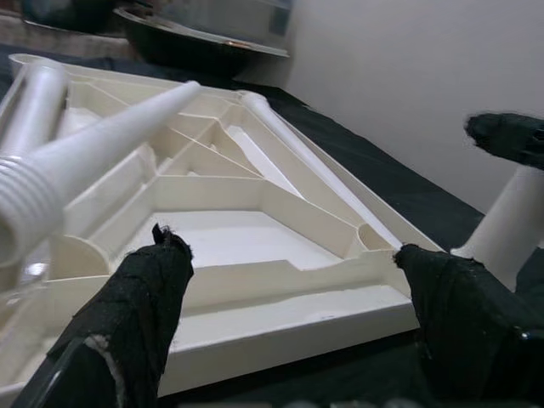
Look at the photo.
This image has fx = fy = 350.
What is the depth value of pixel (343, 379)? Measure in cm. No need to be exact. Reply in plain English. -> Pixel (343, 379) has a depth from the camera of 19 centimetres.
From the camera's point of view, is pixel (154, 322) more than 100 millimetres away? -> No
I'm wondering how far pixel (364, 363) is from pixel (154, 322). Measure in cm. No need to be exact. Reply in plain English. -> The distance of pixel (154, 322) from pixel (364, 363) is about 16 centimetres.
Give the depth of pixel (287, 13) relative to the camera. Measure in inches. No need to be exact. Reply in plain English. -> The camera sees pixel (287, 13) at a depth of 32 inches.
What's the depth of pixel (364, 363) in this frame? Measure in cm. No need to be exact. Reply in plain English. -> From the viewpoint of this photo, pixel (364, 363) is 20 centimetres away.
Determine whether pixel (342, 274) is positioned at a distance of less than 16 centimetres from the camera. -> No
